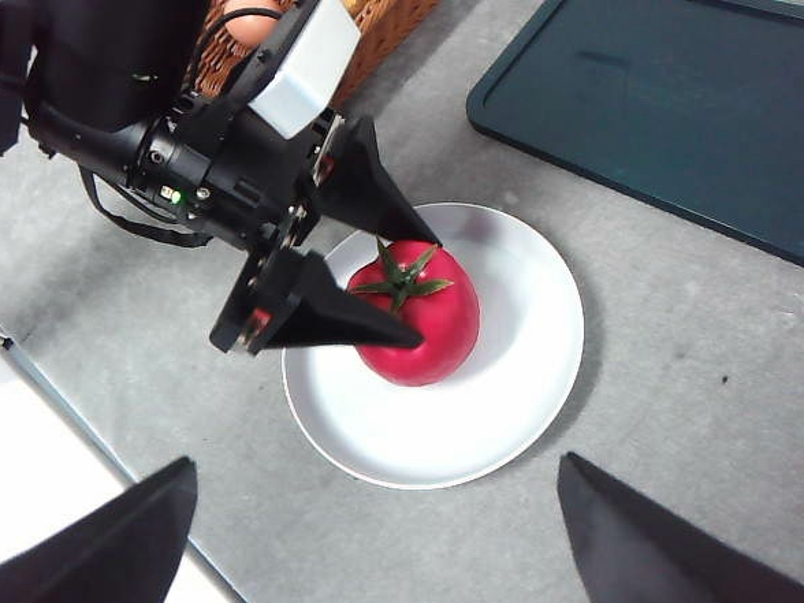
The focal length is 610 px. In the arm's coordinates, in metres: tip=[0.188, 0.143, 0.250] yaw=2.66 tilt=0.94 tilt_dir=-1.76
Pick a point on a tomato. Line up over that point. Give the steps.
Tomato: pixel (435, 322)
Where the gripper would land: (539, 597)
Error right in the image ~ -0.030 m
Error up in the image ~ 0.128 m
Image right, in the arm's axes = (cos(yaw), sin(yaw)) = (cos(2.66), sin(2.66)) = (-0.886, 0.463)
Image up, in the arm's axes = (-sin(yaw), cos(yaw)) = (-0.463, -0.886)
Move = error right * image right + error up * image up = -0.030 * (-0.886, 0.463) + 0.128 * (-0.463, -0.886) = (-0.033, -0.127) m
Target = tip + move = (0.188, 0.143) + (-0.033, -0.127) = (0.155, 0.016) m
Distance to move = sqrt((-0.033)**2 + (-0.127)**2) = 0.131 m
Lined up to begin with (within 0.02 m)? 0.131 >= 0.02, so no
